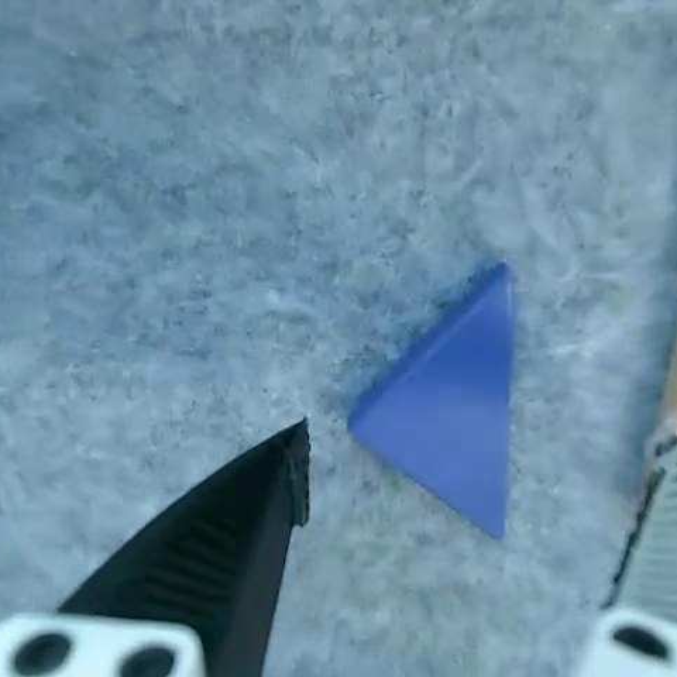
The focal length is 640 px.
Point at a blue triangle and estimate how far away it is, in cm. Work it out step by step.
Pixel: (435, 419)
Opposite edges: (362, 395), (508, 401)
Apparent size = √((508 − 362)² + (401 − 395)²) = 146 px
True size ≈ 3.0 cm
Distance = focal length × true size / apparent size = 640 × 3.0 / 146 = 13.2 cm
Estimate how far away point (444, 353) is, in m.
0.13
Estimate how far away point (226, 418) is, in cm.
14.0
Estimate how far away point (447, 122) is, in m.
0.12
